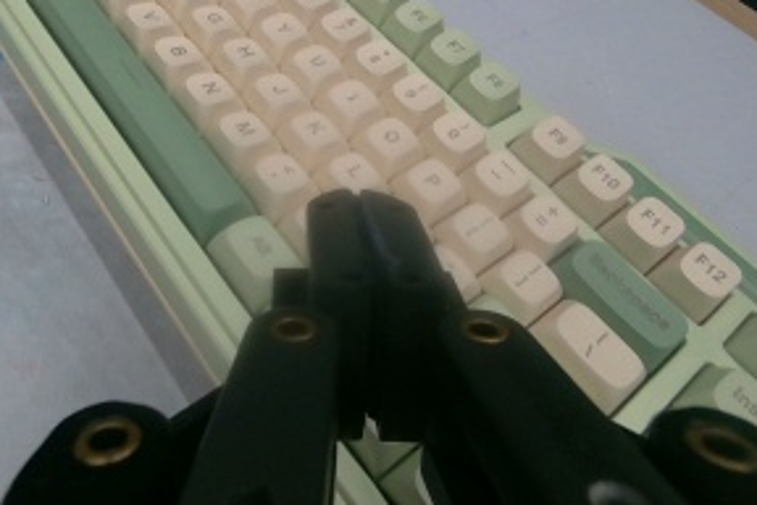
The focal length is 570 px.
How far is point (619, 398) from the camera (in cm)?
14.0
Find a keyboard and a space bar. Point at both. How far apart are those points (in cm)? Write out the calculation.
Keyboard: pixel (251, 80), depth ≈ 18.1 cm
Space bar: pixel (206, 198), depth ≈ 15.0 cm
Offset across the image ≈ 4.0 cm
Depth offset = 18.1 − 15.0 = 3.1 cm
Total distance = √(offset across the image² + depth offset²) = √(4.0² + 3.1²) = 5.1 cm
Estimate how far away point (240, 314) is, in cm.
14.0
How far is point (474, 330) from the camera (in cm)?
7.3
